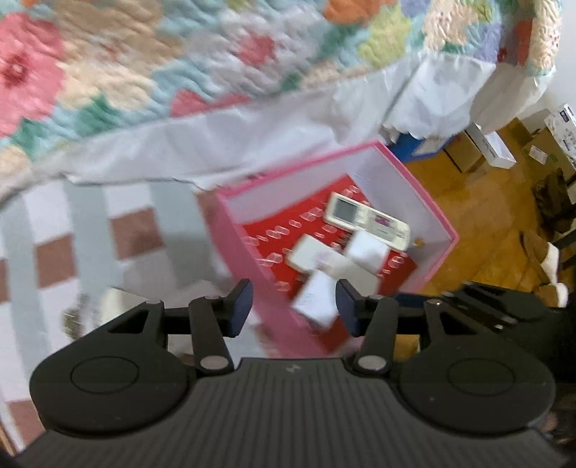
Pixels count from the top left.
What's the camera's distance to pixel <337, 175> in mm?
roughly 435 mm
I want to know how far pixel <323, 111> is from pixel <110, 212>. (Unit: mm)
roughly 362 mm
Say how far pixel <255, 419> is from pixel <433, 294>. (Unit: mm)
roughly 478 mm
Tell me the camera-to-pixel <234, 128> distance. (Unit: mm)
roughly 350 mm
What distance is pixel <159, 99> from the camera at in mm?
roughly 270 mm
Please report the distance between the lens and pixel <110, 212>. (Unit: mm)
roughly 320 mm
